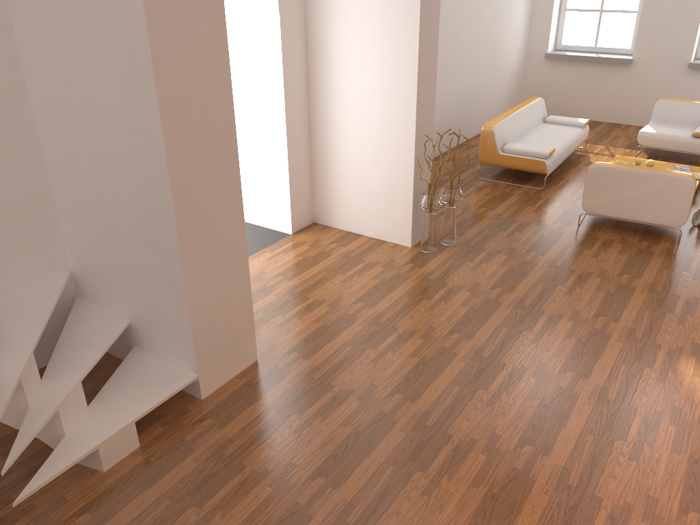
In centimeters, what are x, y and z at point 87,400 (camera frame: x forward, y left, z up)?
(366, 159, -83)

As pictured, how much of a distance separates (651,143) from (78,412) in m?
7.47

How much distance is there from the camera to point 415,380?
3.81 m

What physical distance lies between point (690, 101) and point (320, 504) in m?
7.66

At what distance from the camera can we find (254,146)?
5733mm

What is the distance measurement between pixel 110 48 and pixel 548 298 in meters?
3.49

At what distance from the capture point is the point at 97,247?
3.67 m

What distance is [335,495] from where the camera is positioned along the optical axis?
2.99 metres

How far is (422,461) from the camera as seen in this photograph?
3.19 meters

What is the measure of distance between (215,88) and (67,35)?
78cm

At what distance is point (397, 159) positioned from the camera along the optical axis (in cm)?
531

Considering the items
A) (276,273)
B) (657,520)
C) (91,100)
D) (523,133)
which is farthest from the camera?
(523,133)

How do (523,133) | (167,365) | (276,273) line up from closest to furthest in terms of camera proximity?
(167,365)
(276,273)
(523,133)

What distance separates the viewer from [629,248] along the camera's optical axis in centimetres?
551

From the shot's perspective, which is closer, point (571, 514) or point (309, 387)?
point (571, 514)

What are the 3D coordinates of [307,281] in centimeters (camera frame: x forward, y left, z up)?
(501, 35, -16)

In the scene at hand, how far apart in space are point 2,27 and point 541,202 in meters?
5.20

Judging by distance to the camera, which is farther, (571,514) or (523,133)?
(523,133)

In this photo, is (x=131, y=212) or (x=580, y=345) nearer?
(x=131, y=212)

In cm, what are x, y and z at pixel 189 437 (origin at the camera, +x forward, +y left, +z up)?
(336, 89, -97)

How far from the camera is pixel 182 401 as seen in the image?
3.64 m

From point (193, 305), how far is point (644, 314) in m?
3.25

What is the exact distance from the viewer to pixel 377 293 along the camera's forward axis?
4.81 meters
